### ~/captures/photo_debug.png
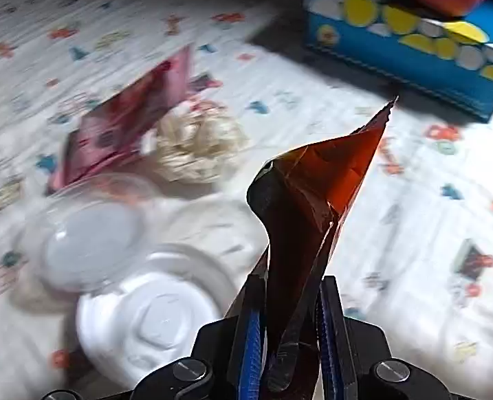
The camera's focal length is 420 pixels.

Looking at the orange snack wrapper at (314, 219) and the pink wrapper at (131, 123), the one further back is the pink wrapper.
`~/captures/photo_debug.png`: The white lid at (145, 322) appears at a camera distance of 24.1 cm.
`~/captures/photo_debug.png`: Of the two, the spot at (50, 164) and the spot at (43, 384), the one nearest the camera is the spot at (43, 384).
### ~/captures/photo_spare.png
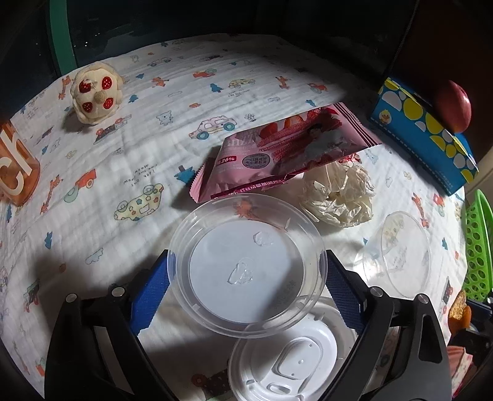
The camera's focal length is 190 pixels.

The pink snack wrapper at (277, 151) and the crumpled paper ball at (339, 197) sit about 5.5 cm from each other.
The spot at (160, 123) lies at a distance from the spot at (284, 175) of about 16.0 cm.
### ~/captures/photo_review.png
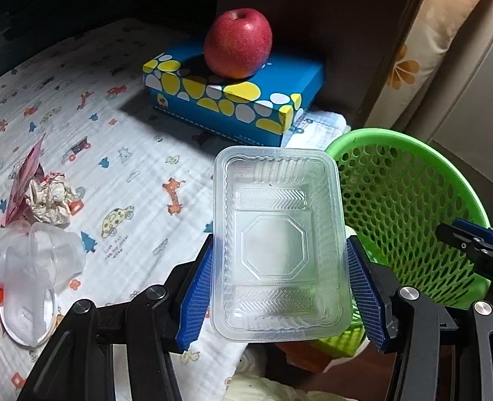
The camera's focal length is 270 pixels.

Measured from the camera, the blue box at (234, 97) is 28.4 cm away.
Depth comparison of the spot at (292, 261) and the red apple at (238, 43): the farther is the red apple at (238, 43).
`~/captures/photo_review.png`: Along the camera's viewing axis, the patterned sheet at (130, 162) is 32.9 cm out.
